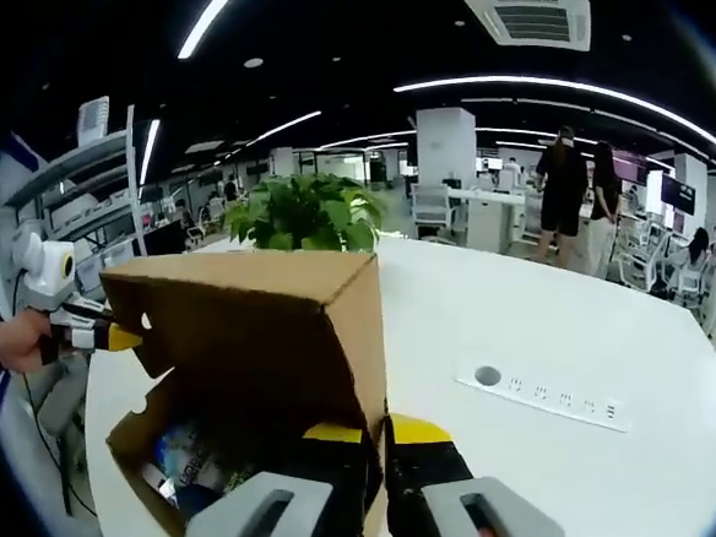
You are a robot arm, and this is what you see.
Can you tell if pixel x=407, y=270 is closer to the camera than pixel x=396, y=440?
No

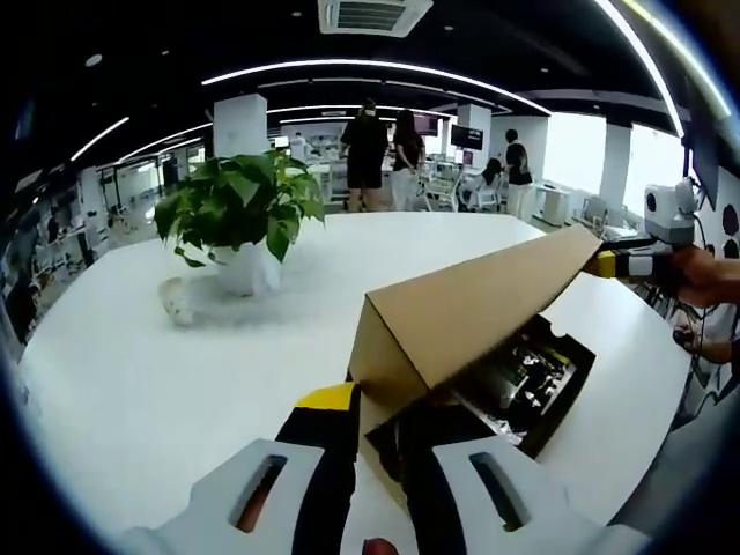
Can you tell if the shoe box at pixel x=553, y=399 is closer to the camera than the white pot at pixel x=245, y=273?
Yes

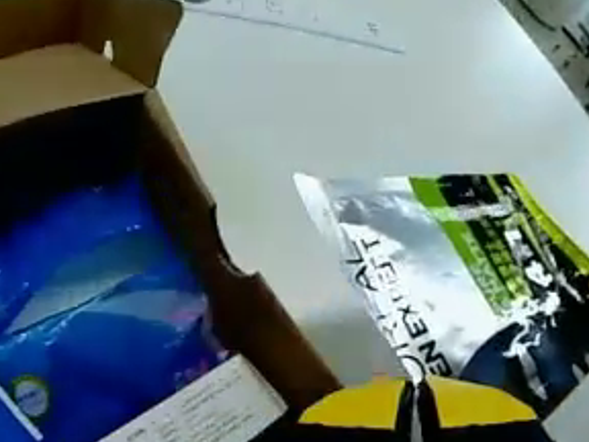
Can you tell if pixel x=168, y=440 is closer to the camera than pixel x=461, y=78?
Yes

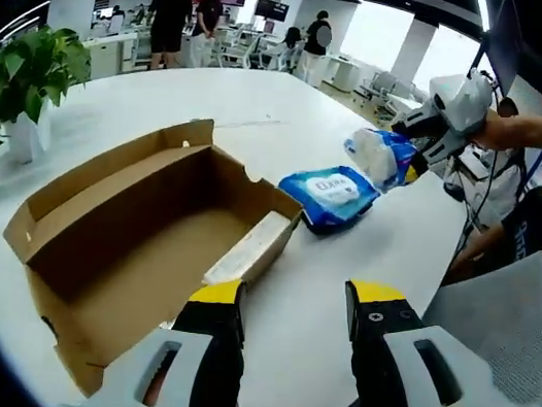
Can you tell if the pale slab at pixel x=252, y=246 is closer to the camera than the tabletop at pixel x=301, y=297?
Yes

